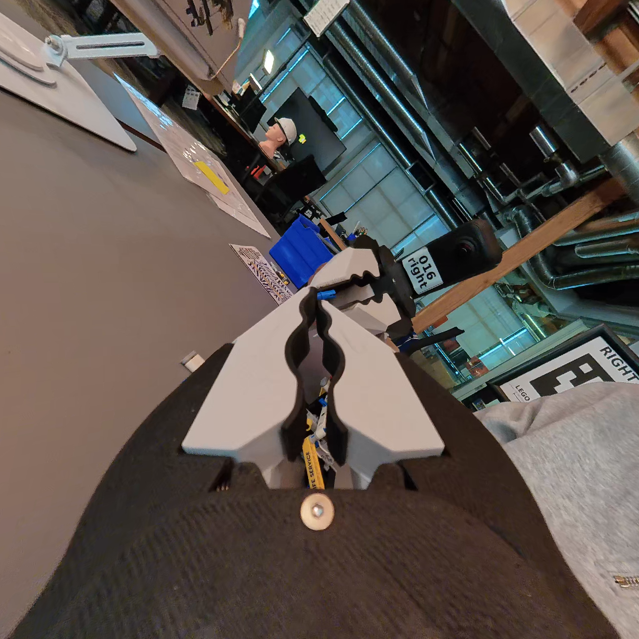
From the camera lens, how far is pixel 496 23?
207.1 cm

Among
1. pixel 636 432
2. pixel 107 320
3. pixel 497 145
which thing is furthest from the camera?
pixel 497 145

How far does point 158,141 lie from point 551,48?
2881mm

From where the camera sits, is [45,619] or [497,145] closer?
[45,619]

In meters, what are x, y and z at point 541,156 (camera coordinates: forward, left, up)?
(3.233, -2.591, 1.900)

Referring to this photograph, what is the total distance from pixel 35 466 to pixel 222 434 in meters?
0.107

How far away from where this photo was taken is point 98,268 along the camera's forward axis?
203mm

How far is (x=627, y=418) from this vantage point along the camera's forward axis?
0.292m

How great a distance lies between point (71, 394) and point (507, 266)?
3229 millimetres

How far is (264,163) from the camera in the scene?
2.616 m

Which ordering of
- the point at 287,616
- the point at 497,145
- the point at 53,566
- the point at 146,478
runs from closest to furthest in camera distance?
1. the point at 287,616
2. the point at 146,478
3. the point at 53,566
4. the point at 497,145

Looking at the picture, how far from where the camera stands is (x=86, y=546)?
0.160 ft

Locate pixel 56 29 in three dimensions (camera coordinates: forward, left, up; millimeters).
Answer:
(2343, 2171, 2388)

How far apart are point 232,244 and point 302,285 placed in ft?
0.579

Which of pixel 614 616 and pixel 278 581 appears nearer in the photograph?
pixel 278 581

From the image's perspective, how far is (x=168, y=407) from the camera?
7.4 centimetres

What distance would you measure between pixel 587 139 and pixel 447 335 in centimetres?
176.8

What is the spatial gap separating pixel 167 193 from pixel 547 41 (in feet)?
9.771

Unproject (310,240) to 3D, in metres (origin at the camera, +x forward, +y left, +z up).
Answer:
(0.555, 0.018, 0.156)

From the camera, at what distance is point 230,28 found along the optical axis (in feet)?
1.134

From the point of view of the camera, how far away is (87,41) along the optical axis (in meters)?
0.327

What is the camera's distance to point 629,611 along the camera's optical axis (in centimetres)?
19.0

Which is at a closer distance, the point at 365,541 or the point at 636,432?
the point at 365,541
